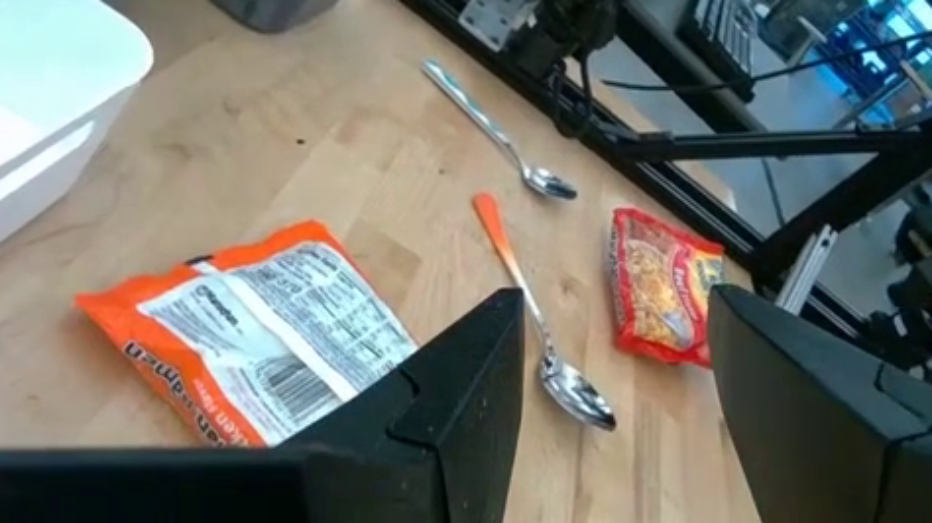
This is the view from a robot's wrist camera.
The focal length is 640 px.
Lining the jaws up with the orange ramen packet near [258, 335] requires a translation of 0.137 m left and 0.094 m down.
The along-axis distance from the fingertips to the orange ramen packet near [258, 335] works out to 0.139 m.
